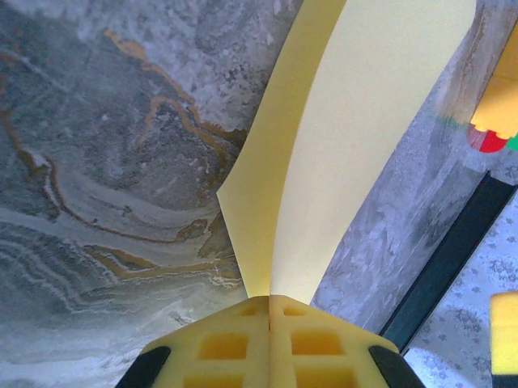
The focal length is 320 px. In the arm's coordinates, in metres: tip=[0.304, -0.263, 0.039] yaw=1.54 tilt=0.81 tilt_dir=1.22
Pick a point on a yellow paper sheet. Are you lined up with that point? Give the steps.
Yellow paper sheet: pixel (312, 159)
Where the gripper would land if lowered vertically: (217, 267)
Gap right in the picture: about 0.042 m
Gap up in the picture: about 0.024 m
Picture right, in the arm's axes = (cos(yaw), sin(yaw)) = (cos(1.54), sin(1.54)) = (0.031, 1.000)
Picture up, in the arm's axes = (-sin(yaw), cos(yaw)) = (-1.000, 0.031)
Move = gap right * picture right + gap up * picture up = 0.042 * (0.031, 1.000) + 0.024 * (-1.000, 0.031) = (-0.023, 0.043) m
Goal = tip + move = (0.304, -0.263) + (-0.023, 0.043) = (0.281, -0.220) m
Distance to move = sqrt((-0.023)^2 + 0.043^2) = 0.049 m
Lined up (within 0.02 m)? 0.049 >= 0.02, so no
